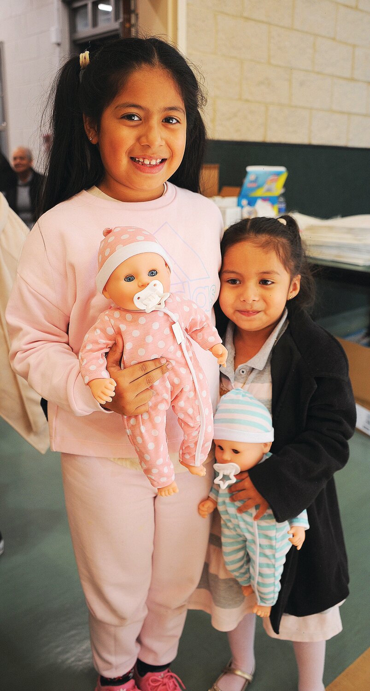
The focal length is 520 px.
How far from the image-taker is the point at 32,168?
3848 millimetres

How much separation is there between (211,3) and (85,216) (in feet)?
7.05

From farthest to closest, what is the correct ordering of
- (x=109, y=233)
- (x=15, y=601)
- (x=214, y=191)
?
(x=214, y=191) → (x=15, y=601) → (x=109, y=233)

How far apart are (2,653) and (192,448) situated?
2.95ft

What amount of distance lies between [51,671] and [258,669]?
0.52 m

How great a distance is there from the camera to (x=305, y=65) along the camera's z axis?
3064 millimetres

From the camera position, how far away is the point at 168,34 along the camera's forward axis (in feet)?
7.86

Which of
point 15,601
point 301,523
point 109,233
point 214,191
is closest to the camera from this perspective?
point 109,233

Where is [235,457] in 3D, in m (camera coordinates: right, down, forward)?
(0.10, 0.22, 1.04)

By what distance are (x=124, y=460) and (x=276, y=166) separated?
258 cm

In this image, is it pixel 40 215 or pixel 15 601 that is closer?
pixel 40 215

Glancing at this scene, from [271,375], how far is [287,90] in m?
2.51

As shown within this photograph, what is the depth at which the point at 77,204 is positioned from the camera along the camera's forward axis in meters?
0.97

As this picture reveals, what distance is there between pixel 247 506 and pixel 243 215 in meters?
1.69

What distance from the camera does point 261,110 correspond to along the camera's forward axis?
2.92 meters

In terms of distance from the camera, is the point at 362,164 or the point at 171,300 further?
the point at 362,164

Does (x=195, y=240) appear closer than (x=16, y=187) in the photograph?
Yes

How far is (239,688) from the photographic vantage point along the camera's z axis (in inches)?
49.1

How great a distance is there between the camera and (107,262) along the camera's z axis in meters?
0.81

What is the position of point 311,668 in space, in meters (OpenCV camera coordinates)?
(0.29, 0.74, 1.18)

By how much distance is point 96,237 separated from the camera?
943 mm

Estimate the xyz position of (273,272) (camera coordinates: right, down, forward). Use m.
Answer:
(0.18, -0.15, 1.06)

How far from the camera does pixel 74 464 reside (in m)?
1.04
